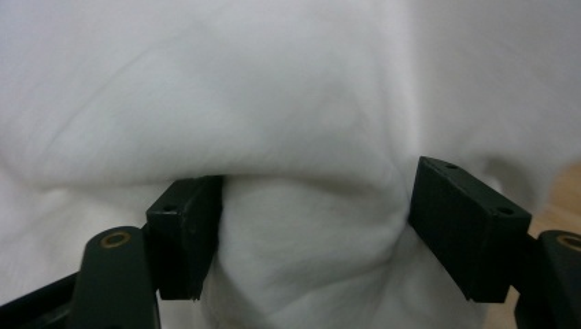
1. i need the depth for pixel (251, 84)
15.2 centimeters
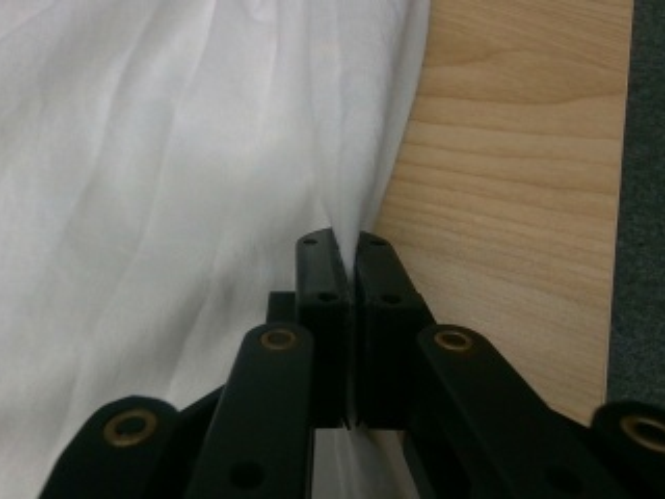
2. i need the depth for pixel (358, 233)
11.7 centimeters
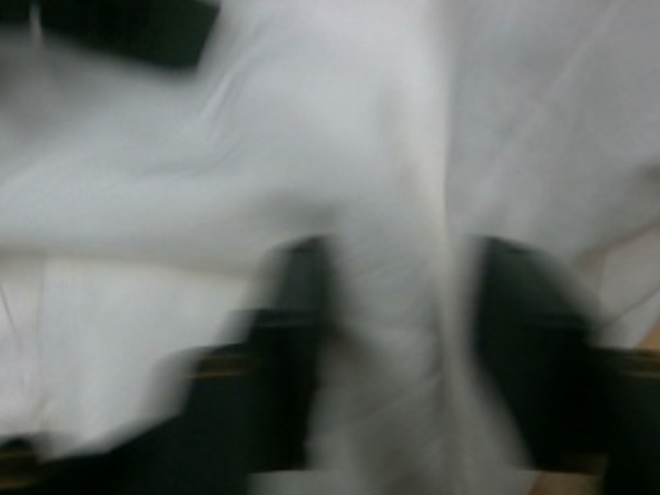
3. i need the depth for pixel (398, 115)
18.0 centimeters
